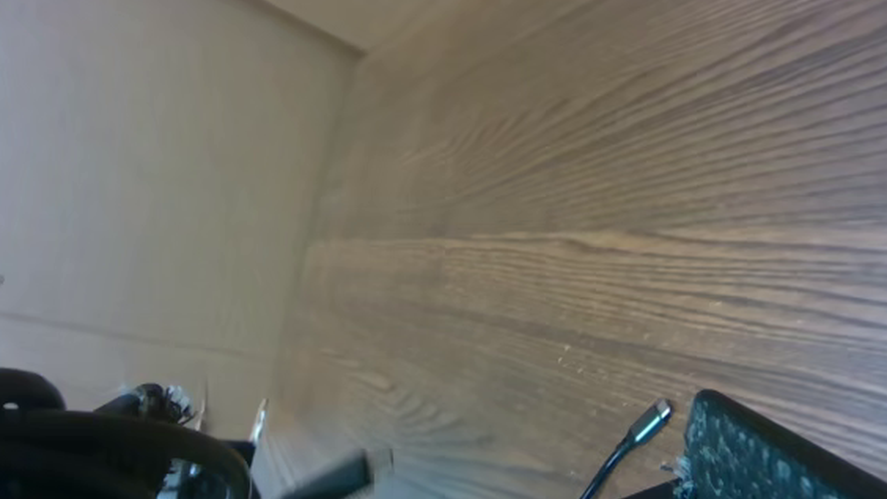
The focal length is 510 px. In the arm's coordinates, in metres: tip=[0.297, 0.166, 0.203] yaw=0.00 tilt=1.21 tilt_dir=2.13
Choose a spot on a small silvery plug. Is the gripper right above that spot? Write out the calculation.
Small silvery plug: at (653, 414)
Spot straight below the gripper: (880, 462)
Offset right in the picture: about -0.099 m
Offset up in the picture: about 0.029 m
Picture right, in the arm's axes = (cos(yaw), sin(yaw)) = (cos(0.00), sin(0.00)) = (1.000, 0.000)
Picture up, in the arm's axes = (-sin(yaw), cos(yaw)) = (0.000, 1.000)
Move = offset right * picture right + offset up * picture up = -0.099 * (1.000, 0.000) + 0.029 * (0.000, 1.000) = (-0.099, 0.029) m
New position = tip + move = (0.297, 0.166) + (-0.099, 0.029) = (0.198, 0.195) m
Length of the move = sqrt((-0.099)^2 + 0.029^2) = 0.103 m
Lined up (within 0.02 m)? 0.103 >= 0.02, so no
